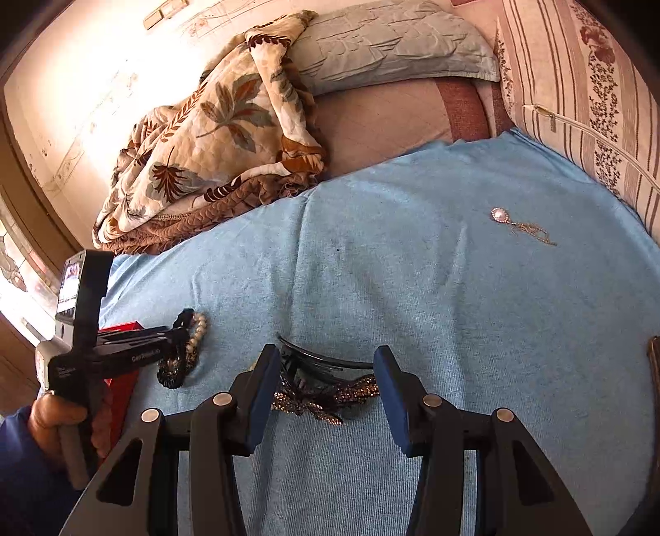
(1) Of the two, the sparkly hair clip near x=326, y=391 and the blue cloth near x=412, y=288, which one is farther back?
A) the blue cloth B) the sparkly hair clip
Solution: A)
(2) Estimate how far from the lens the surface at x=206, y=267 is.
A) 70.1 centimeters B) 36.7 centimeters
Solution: B)
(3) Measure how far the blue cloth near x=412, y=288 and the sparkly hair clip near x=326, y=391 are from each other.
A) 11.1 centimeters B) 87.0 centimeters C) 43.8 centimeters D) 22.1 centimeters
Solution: A)
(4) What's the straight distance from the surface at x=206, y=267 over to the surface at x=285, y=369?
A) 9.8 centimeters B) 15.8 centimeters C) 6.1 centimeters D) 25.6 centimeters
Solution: D)
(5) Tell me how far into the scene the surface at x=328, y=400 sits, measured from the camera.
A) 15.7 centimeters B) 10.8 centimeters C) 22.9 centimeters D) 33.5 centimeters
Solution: A)
